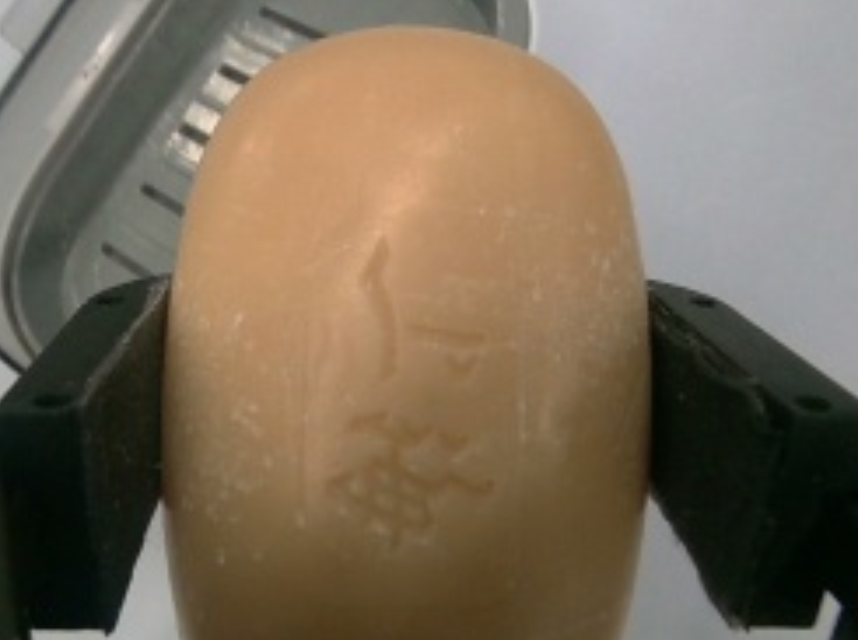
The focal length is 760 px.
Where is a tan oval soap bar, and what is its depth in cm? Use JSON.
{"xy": [407, 344], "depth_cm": 8.1}
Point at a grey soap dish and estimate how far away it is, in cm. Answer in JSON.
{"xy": [194, 5], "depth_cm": 17.4}
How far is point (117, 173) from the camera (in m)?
0.176
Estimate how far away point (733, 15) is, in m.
0.195
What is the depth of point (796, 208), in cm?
19.2
